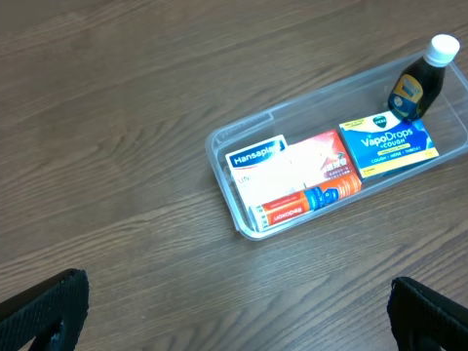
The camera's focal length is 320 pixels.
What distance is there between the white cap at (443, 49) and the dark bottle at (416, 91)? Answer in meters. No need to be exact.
0.06 meters
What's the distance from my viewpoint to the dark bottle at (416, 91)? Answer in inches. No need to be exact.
15 inches
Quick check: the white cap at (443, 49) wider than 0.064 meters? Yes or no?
no
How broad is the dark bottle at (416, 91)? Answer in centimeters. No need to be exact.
5 centimeters
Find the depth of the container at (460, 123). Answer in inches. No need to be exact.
15 inches
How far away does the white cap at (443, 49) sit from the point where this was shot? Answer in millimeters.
339 millimeters
